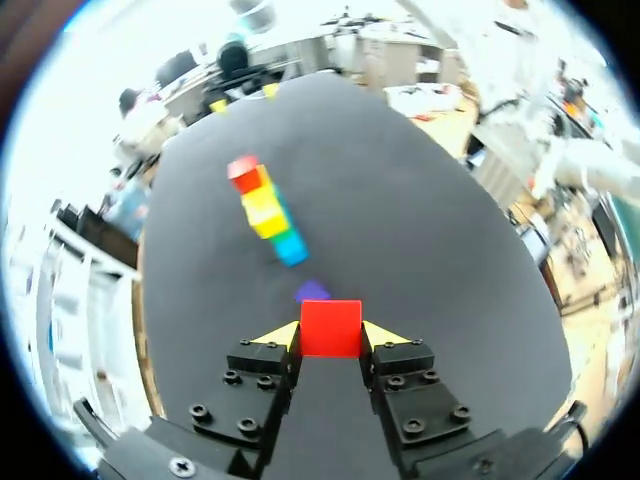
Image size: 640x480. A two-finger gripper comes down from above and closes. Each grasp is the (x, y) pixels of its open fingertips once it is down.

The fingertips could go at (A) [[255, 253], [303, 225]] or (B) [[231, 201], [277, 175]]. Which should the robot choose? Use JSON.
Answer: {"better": "B", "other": "off_balance"}

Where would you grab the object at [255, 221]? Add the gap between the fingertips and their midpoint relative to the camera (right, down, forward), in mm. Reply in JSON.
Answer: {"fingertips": [[234, 202], [275, 180]], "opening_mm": 53, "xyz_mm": [-86, -61, 226]}

